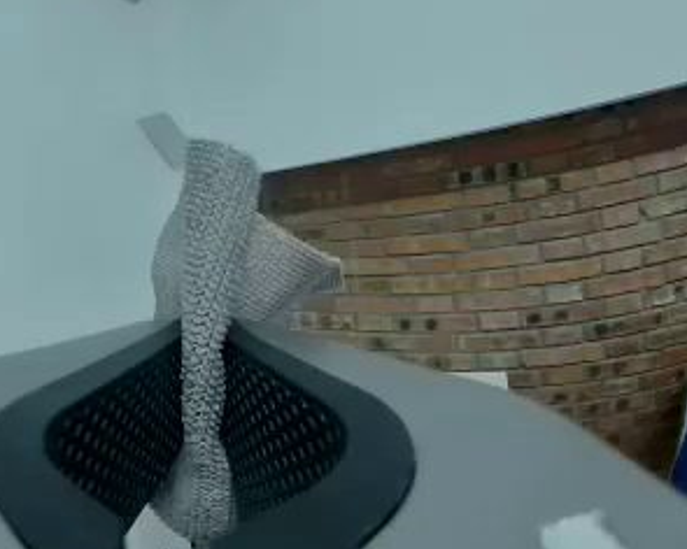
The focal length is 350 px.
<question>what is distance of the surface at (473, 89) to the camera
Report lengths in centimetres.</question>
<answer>82 centimetres</answer>
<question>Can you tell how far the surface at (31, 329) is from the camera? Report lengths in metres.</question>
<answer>0.66 metres</answer>
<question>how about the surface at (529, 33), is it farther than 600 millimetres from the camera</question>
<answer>yep</answer>
